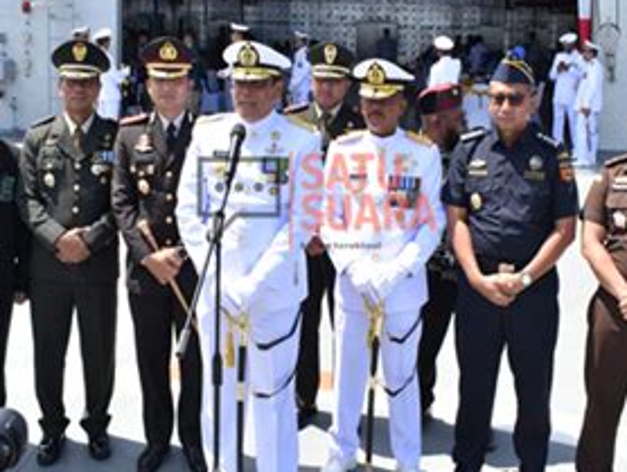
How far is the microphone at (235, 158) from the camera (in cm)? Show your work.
Edges: (241, 123), (225, 184)
True span across the view ~ 22.4 cm
Span in pixels = sqrt((241 - 225)**2 + (184 - 123)**2) = 63 px
Focal length ~ 900 px
Depth = focal length * true span / span in pixels = 900 * 22.4 / 63 = 320.0 cm
